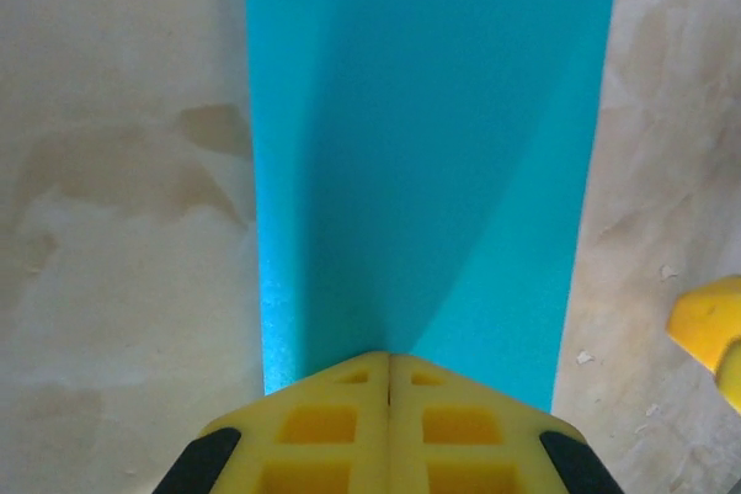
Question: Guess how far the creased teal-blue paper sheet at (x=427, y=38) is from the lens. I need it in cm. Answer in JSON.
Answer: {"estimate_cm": 8.9}

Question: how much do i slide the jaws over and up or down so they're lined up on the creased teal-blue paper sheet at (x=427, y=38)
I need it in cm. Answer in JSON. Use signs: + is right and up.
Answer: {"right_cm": 0.7, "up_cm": 6.0}

